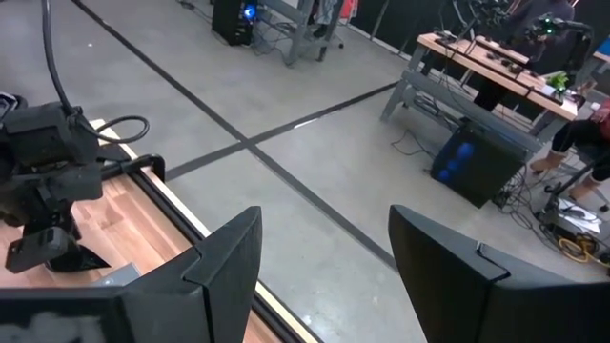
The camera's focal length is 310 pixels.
In this picture, how far from the camera is point 303,222? Round it. Answer: 6 feet
Between point 216,48 and point 322,289, which is nearer the lens? Answer: point 322,289
How much farther than point 288,299 is point 413,145 from the camera? Round it. Answer: 5 feet
In this photo, does point 464,20 lie less than 20 feet from the point the shot was taken from? Answer yes or no. Answer: yes
Let me know whether point 520,124 is farther from the camera than 6 feet. Answer yes or no. Answer: yes
Point 322,289 and point 413,145: distance? Round it. Answer: 6 feet
